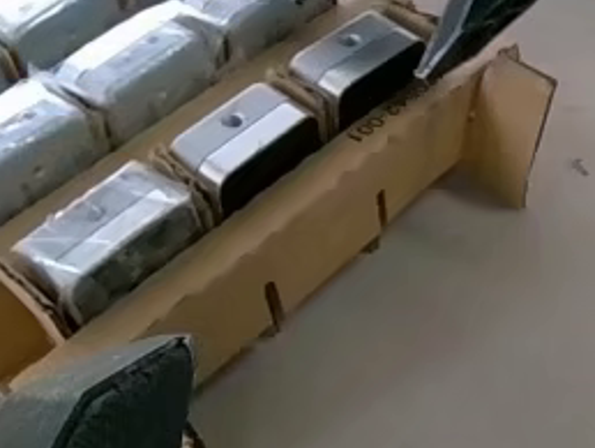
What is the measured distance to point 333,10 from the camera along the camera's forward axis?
299 millimetres

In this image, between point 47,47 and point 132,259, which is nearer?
point 132,259

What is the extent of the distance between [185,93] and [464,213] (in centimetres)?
9.3

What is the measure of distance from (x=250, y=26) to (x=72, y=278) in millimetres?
106

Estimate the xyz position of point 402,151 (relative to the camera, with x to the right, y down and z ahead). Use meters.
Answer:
(0.031, -0.021, 0.267)

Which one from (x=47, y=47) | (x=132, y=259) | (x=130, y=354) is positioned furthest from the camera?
(x=47, y=47)

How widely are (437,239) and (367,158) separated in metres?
0.042

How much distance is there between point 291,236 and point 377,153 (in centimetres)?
3.5

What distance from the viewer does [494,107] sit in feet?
0.909

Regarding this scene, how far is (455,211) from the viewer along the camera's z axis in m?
0.290

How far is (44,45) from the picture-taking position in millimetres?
297

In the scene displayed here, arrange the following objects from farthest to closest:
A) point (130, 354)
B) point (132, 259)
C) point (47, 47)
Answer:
1. point (47, 47)
2. point (132, 259)
3. point (130, 354)

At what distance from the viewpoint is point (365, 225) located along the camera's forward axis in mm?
270

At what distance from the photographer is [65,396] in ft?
0.261

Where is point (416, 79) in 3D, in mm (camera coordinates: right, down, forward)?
(36, -43, 274)

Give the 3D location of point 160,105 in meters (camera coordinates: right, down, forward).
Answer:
(-0.039, -0.034, 0.278)

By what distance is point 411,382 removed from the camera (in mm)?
248

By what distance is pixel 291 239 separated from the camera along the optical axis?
0.812 ft

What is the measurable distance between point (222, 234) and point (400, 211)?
0.071 metres

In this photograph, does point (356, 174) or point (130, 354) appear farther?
point (356, 174)

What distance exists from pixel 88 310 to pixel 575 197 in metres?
0.154

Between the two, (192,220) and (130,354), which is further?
(192,220)

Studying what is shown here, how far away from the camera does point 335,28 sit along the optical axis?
0.937ft
